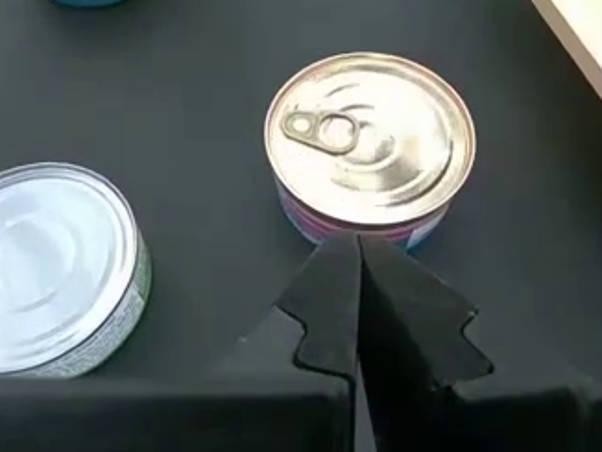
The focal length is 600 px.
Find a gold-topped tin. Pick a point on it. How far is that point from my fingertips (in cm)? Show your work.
Where the fingertips would meet: pixel (359, 252), depth ≈ 10.9 cm
Gold-topped tin: pixel (370, 139), depth ≈ 24.3 cm
Ahead = object depth - fingertip depth = 24.3 - 10.9 = 13.4 cm
Right of the fingertips ≈ 1.7 cm
Down from the fingertips ≈ -2.3 cm
Total distance = sqrt(ahead^2 + right^2 + down^2) = sqrt(13.4^2 + 1.7^2 + (-2.3)^2) = 13.7 cm
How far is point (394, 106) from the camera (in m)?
0.250
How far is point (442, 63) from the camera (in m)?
0.324
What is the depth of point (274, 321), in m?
0.071
